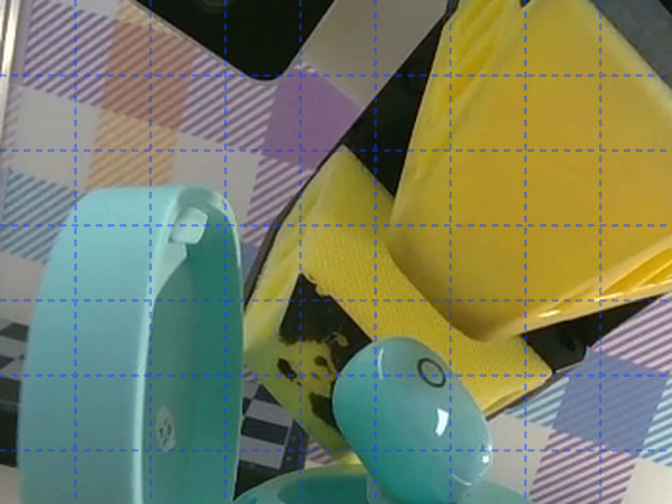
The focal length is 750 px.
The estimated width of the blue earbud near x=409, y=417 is 15 millimetres.
